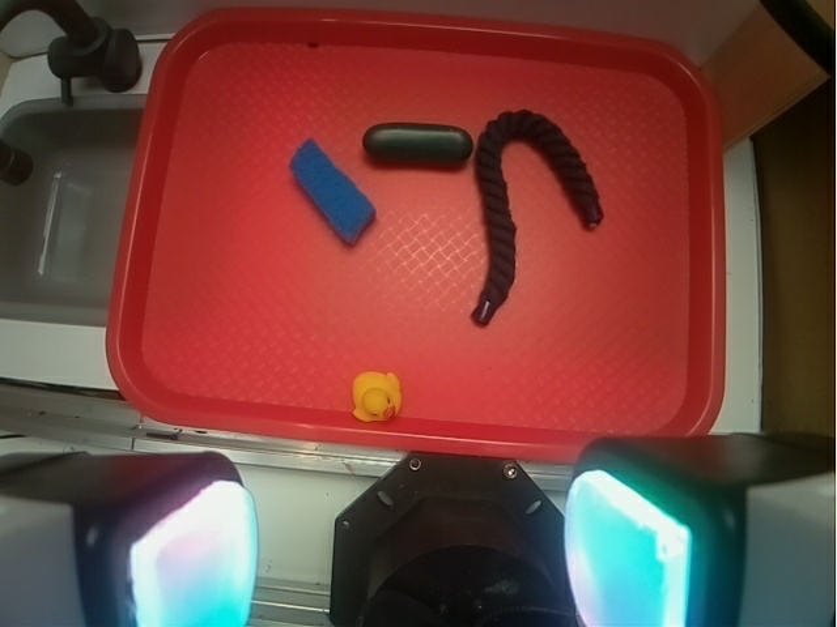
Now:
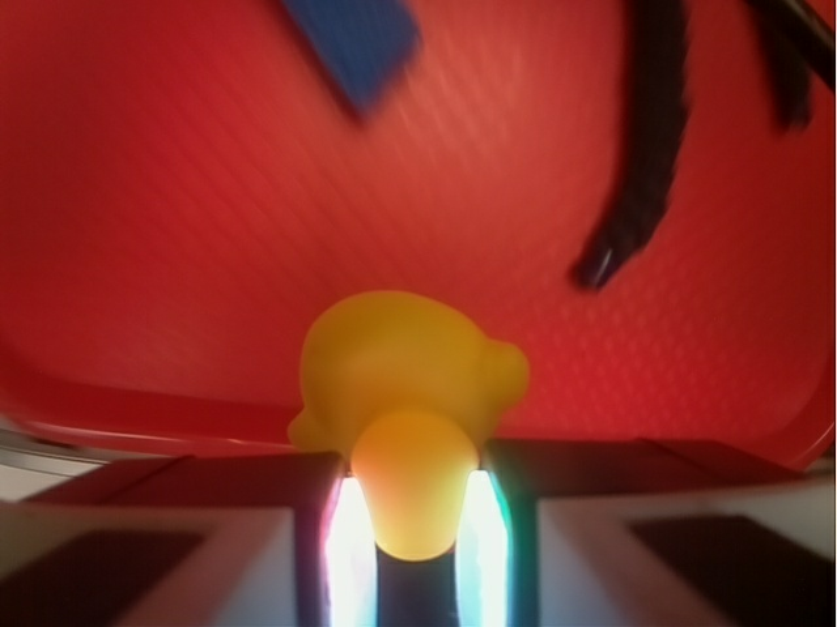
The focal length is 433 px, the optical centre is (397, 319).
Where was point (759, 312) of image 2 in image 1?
[608, 336]
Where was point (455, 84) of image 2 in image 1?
[397, 230]
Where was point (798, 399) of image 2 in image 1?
[670, 399]
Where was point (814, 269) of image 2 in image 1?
[643, 306]
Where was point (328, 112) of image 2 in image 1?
[338, 248]
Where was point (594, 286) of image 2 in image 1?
[483, 323]
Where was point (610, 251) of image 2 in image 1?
[487, 302]
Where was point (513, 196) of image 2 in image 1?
[432, 280]
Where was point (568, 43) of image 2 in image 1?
[450, 207]
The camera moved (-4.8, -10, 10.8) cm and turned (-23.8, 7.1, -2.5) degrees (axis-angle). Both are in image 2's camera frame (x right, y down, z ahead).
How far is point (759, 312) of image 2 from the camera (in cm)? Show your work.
Match in image 1: (608, 336)
Lens distortion: too large to triangulate
Estimated depth ≈ 17.5 cm
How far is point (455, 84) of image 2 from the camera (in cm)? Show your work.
Match in image 1: (397, 230)
Lens distortion: small
Corrected for the turn = (397, 230) rotated by (23.8, -7.1, 2.5) degrees = (346, 8)
Shift in x = 346 - 455 = -109 px
Pixels from centre = 346 - 397 = -51 px
Depth = (focal length * move right - pixels from centre * move ahead) / shift = (433 * (-4.8) - (-51) * 10.8) / (-109) = (-2078.4 - (-550.8)) / (-109) = -1527.6 / (-109) = 14.0 cm
